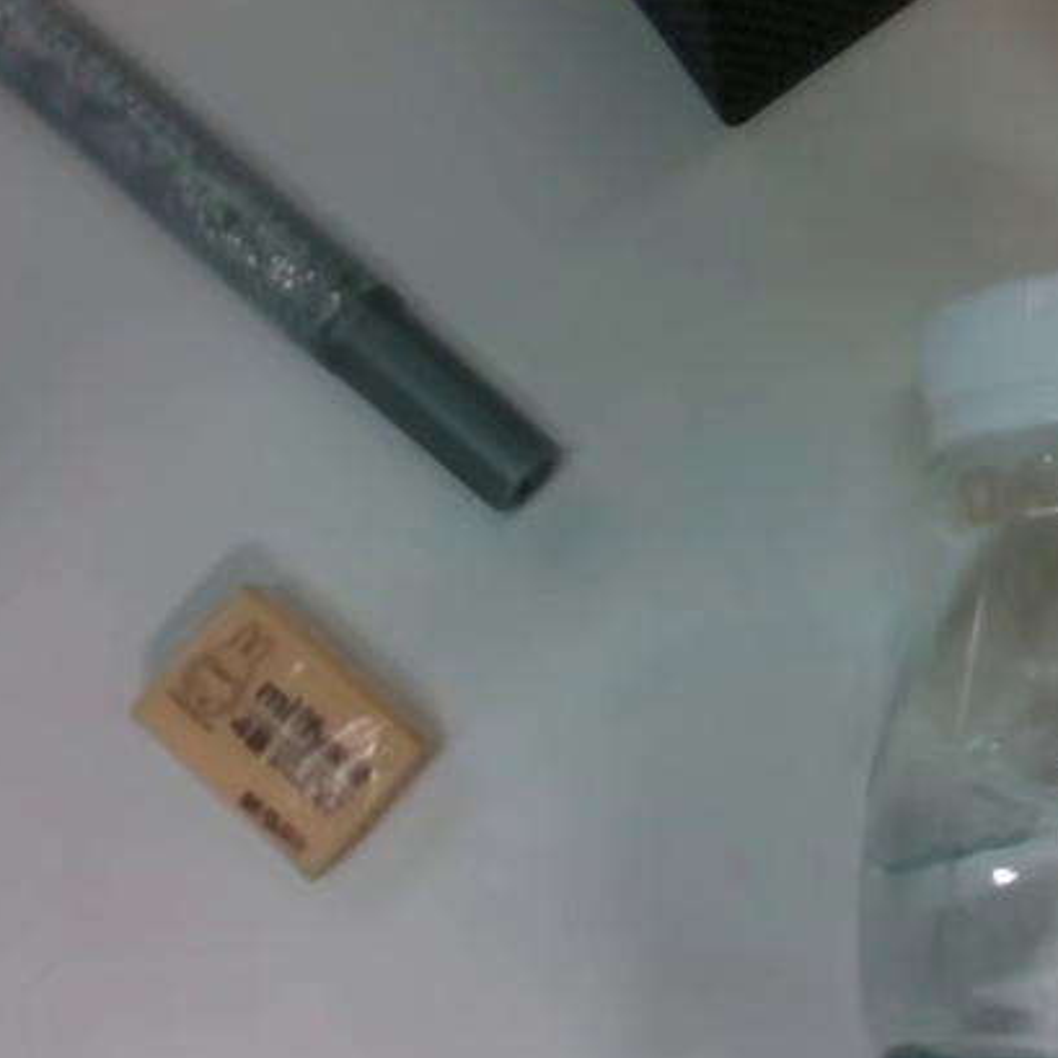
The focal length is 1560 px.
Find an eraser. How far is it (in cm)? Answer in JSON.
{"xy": [262, 710], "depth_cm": 19.7}
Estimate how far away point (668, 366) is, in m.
0.21
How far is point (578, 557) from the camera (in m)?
0.21
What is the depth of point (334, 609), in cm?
21.0
